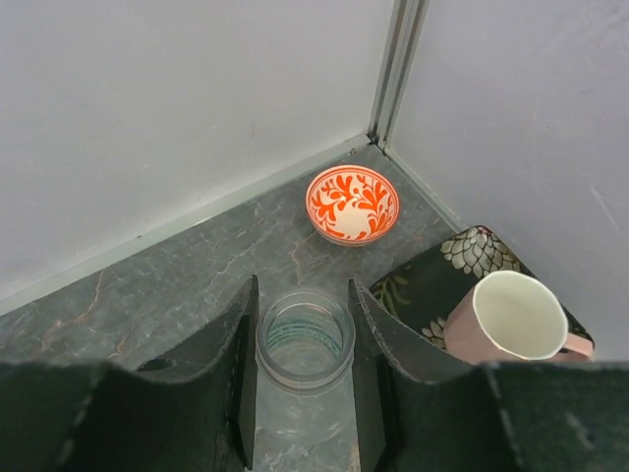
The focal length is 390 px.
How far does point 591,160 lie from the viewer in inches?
14.80

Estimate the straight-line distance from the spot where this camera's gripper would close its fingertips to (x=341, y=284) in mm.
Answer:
332

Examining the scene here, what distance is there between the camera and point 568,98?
1.206 feet

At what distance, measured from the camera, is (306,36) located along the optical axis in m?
0.434

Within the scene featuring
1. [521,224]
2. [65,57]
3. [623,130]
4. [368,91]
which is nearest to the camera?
[65,57]

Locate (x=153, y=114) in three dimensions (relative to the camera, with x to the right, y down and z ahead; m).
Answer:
(-0.166, -0.128, 0.400)

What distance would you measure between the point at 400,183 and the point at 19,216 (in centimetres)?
47.1

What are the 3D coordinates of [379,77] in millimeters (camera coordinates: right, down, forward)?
(97, -229, 550)

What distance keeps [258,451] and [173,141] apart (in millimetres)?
345

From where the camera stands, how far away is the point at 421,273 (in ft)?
1.540

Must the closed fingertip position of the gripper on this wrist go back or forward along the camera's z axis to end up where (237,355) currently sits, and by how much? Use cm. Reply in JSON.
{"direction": "back", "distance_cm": 5.9}

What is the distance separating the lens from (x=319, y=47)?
456 mm

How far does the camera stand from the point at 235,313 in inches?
4.28

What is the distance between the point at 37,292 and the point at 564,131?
613mm

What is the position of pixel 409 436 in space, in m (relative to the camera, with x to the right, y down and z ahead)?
(0.015, 0.031, 0.060)

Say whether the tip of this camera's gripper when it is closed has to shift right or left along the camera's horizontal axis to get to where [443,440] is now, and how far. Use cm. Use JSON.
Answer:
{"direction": "right", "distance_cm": 2.0}

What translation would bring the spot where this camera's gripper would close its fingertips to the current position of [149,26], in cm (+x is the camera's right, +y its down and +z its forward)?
(-14.2, -20.7, 18.7)

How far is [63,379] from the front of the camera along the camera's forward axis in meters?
0.033

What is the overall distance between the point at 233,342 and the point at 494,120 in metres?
0.458

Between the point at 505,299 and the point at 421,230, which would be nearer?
the point at 505,299

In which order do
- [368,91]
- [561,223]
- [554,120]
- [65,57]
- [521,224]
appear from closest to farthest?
[65,57]
[554,120]
[561,223]
[521,224]
[368,91]

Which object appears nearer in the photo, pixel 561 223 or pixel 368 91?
pixel 561 223

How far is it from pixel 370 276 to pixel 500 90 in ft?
0.853

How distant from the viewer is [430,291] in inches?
18.19

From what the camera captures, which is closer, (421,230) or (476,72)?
(476,72)

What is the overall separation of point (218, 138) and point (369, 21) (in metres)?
0.233

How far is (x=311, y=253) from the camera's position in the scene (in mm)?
498
